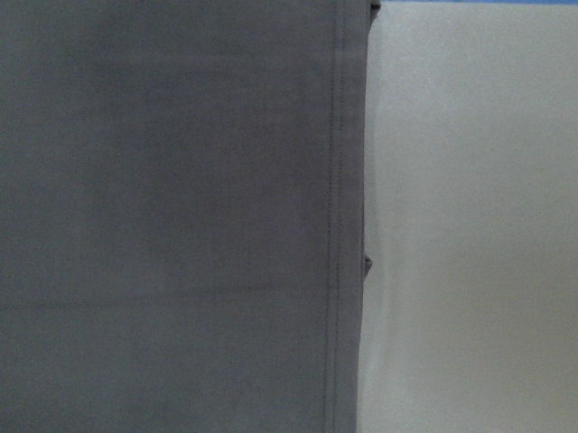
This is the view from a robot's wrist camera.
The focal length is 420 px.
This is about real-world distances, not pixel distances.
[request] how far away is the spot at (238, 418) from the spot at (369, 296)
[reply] 11.4 cm.
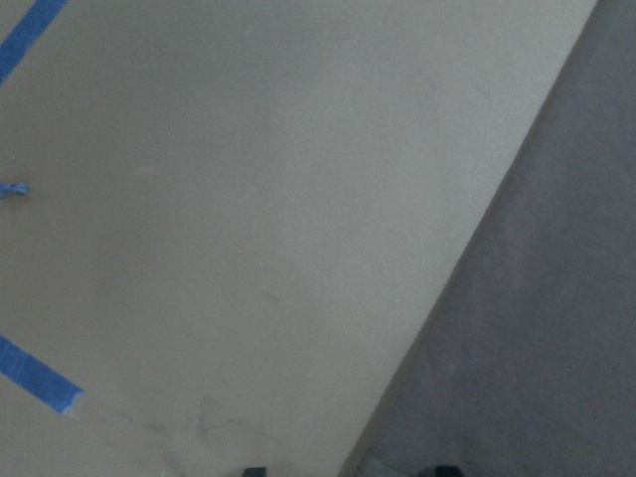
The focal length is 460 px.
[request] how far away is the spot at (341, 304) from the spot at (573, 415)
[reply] 8.7 cm.
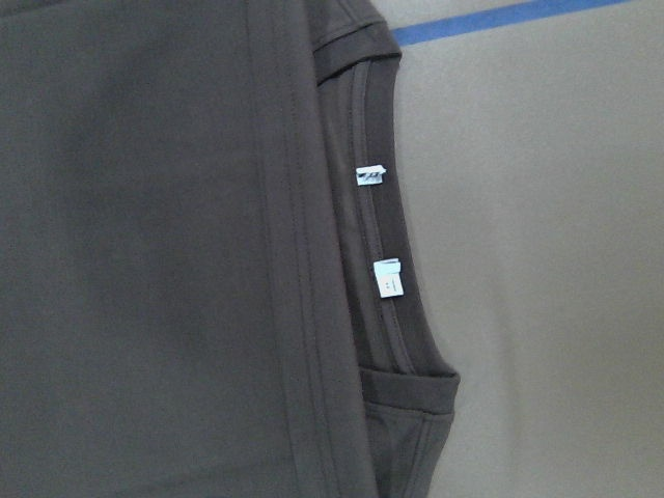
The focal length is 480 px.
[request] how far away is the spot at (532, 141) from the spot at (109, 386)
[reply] 25.4 cm.
